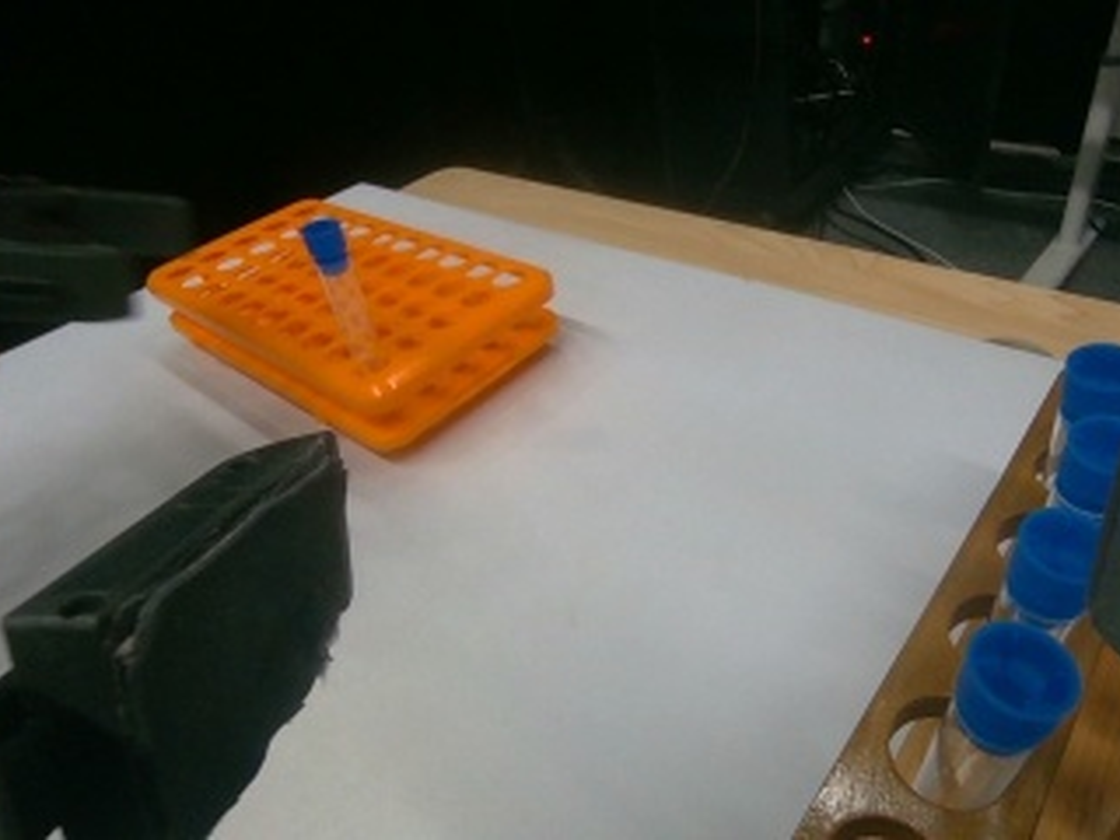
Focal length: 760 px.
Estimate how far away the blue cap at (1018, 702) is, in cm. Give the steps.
True size ≈ 1.9 cm
Endpoints: (1018, 624), (1018, 750)
Size in the image = 750 − 624 = 126 px
Depth = focal length × true size ÷ size in the image = 760 × 1.9 ÷ 126 = 11.5 cm
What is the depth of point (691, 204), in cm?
167.4
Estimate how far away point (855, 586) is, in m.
0.281
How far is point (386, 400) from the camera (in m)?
0.340
